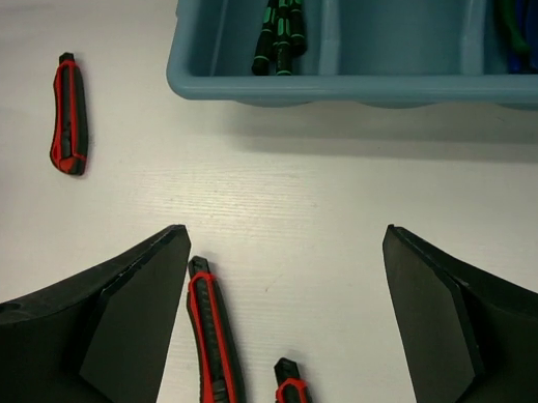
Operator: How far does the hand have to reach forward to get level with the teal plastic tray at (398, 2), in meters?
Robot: 0.321
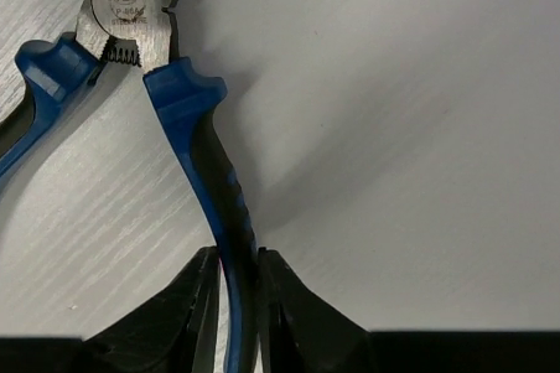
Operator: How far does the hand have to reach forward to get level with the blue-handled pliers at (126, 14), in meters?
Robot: 0.034
